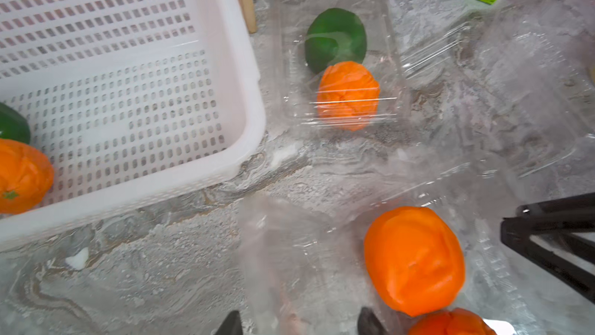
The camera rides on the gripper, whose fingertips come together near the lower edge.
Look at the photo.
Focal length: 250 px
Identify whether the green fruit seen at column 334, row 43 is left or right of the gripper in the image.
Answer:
right
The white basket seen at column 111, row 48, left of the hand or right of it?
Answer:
left
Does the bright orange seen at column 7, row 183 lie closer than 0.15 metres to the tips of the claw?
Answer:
no
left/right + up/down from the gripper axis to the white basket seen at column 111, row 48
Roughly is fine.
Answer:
24 centimetres to the left / 8 centimetres up
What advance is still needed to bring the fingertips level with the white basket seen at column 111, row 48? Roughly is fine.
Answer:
roughly 28 centimetres
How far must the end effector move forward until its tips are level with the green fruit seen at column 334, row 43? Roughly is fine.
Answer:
roughly 24 centimetres
